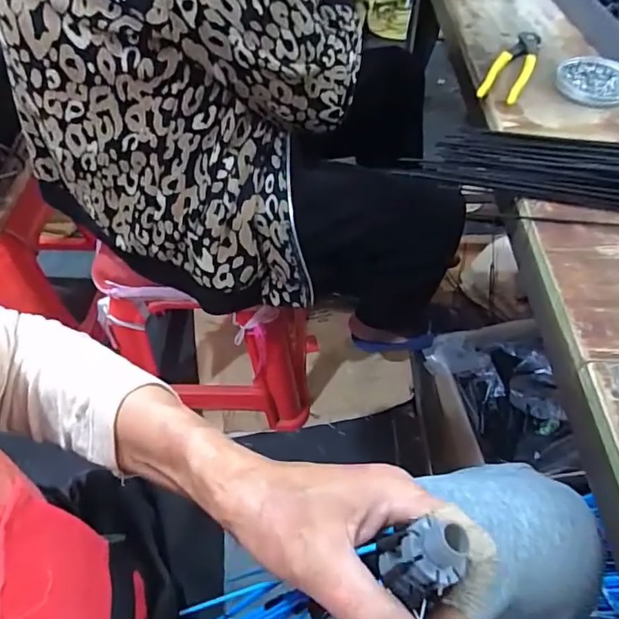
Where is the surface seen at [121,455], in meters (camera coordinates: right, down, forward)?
(-0.113, 0.089, 0.301)

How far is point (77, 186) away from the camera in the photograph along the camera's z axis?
2.260 feet

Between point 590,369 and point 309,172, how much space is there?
47.9 cm

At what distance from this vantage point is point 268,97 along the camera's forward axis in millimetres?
601

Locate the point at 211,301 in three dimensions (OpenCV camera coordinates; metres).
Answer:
(-0.148, -0.011, 0.753)

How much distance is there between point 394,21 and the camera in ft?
6.710

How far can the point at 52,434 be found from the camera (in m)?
0.335

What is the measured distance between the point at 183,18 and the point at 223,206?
0.215 metres

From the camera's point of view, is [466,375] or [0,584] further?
[466,375]

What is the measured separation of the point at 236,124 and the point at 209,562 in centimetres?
50.5

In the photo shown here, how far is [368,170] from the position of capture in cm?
67.9

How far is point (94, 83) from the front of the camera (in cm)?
57.0

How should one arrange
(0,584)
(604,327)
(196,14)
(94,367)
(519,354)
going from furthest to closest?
(519,354) > (196,14) > (604,327) > (94,367) > (0,584)

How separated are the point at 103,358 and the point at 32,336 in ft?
0.197

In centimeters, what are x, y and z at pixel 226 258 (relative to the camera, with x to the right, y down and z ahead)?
(-11.3, -6.8, 68.8)

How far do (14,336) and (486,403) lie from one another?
0.819m

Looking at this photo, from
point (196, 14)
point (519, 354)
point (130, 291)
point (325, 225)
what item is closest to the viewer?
point (196, 14)

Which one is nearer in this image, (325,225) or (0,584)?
(0,584)

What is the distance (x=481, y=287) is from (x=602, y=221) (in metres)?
0.877

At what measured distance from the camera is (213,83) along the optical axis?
59.4cm

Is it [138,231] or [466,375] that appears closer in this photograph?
[138,231]

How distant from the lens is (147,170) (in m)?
0.636

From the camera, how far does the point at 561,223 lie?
464mm
